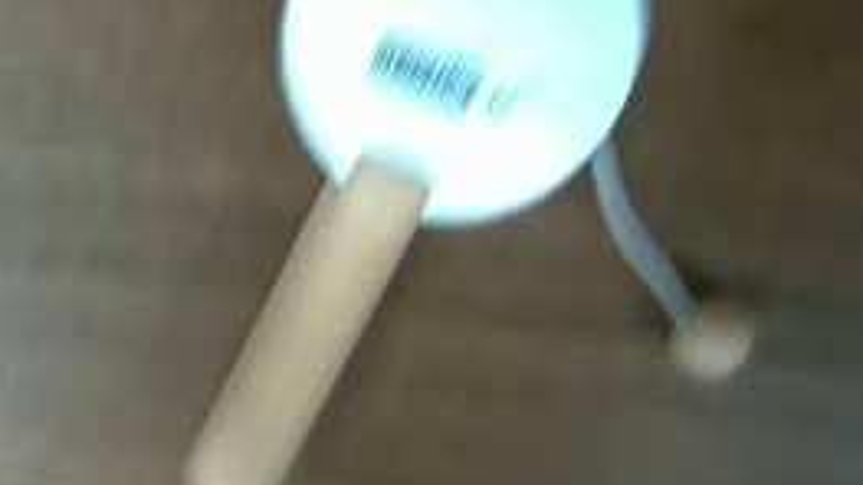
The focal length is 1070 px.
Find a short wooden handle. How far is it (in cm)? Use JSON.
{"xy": [362, 221], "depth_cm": 15.0}
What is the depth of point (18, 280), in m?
0.165
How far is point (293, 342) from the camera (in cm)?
15.5
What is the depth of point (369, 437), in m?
0.178
